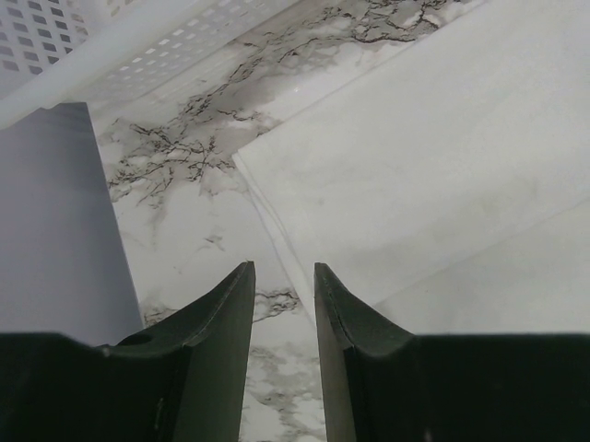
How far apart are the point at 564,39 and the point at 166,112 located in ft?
0.848

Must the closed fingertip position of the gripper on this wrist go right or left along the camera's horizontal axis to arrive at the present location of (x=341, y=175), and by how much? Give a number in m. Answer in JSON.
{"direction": "right", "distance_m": 0.035}

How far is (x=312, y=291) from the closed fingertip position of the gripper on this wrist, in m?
0.103

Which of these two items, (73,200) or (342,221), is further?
(73,200)

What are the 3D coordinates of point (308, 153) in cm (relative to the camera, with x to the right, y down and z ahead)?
(0.7, -4.7, 23.8)

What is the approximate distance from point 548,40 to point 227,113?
19.9cm

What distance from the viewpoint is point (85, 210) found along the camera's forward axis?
31.9 centimetres

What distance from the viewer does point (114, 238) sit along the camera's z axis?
1.036ft

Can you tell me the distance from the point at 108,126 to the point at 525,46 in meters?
0.299

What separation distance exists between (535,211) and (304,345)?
16.7cm

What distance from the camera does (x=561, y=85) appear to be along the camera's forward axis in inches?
7.58

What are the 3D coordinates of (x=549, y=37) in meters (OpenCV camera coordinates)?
(0.136, -0.102, 0.193)

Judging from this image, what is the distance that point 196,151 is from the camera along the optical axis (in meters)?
0.270

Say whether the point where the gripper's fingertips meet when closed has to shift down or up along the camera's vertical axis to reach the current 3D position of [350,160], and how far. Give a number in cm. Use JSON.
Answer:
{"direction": "up", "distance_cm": 6.0}

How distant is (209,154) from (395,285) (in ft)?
0.528

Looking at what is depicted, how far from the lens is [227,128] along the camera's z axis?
26.1 cm

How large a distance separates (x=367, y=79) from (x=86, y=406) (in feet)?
0.743

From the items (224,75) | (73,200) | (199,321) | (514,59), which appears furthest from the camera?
(73,200)

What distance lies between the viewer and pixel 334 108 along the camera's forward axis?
23.3 cm

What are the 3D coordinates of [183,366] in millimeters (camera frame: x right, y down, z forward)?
(-19, 24, 61)

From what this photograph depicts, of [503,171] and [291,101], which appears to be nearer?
[503,171]

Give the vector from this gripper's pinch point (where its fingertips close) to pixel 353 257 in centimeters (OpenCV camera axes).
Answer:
(4.3, 0.2, 8.6)

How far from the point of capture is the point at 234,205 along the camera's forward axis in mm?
263

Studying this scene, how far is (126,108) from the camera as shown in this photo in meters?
0.288

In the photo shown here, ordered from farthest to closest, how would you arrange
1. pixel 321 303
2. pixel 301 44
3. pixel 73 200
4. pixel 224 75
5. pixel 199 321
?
pixel 73 200
pixel 224 75
pixel 301 44
pixel 321 303
pixel 199 321

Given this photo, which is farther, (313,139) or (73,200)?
(73,200)

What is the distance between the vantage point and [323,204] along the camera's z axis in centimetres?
23.9
